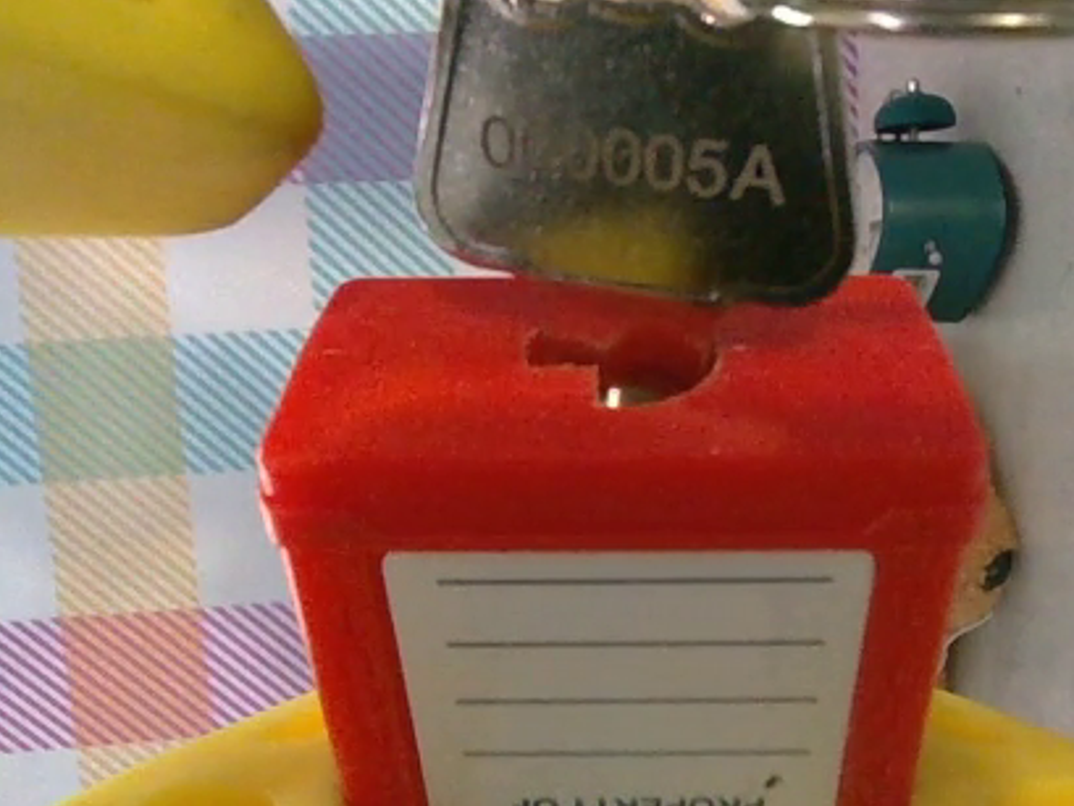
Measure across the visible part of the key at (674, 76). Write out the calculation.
Actual size ≈ 2.4 cm
Edges: (441, 42), (839, 101)
Size in the image = √((839 - 441)² + (101 - 42)²) = 402 px
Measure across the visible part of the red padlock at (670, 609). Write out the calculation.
Actual size ≈ 3.6 cm
Edges: (300, 609), (946, 609)
Size in the image = 946 - 300 = 646 px
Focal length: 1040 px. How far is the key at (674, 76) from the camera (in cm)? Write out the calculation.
Distance = focal length × actual size / size in the image = 1040 × 2.4 / 402 = 6.2 cm
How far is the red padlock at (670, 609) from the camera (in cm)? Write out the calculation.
Distance = focal length × actual size / size in the image = 1040 × 3.6 / 646 = 5.8 cm
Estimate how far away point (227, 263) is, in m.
0.63
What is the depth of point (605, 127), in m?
0.06
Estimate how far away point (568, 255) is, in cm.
6.2
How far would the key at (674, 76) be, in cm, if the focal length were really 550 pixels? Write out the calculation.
Distance = focal length × actual size / size in the image = 550 × 2.4 / 402 = 3.3 cm
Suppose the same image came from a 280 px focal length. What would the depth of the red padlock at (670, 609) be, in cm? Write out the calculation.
Distance = focal length × actual size / size in the image = 280 × 3.6 / 646 = 1.6 cm
